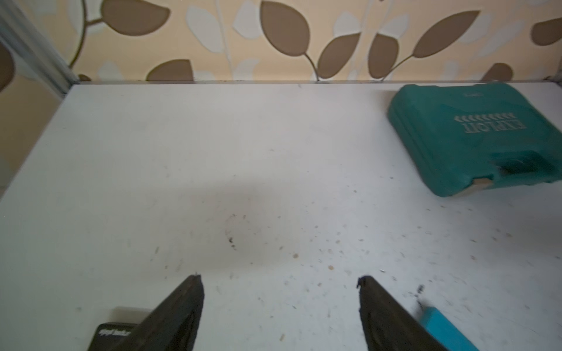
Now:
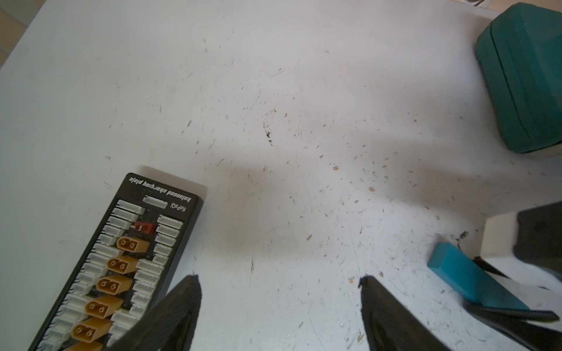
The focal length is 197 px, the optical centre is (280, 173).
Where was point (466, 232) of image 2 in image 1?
[422, 286]
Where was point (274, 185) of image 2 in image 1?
[241, 290]
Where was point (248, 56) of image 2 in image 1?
[205, 170]
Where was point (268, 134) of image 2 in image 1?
[230, 239]
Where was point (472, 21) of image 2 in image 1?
[381, 95]
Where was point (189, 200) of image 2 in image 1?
hidden
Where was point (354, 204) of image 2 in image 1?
[318, 288]
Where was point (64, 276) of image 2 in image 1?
out of view
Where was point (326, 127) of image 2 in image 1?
[281, 218]
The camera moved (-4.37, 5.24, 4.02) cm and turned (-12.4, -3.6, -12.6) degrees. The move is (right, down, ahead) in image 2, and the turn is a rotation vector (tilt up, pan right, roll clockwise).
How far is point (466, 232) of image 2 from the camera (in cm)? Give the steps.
Same point in image 1: (422, 286)
Lens distortion: small, but non-square pixels can throw off triangulation
Estimated depth ≈ 22.1 cm
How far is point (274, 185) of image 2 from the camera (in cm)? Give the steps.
Same point in image 1: (241, 290)
Lens distortion: small, but non-square pixels can throw off triangulation
Estimated depth ≈ 21.1 cm
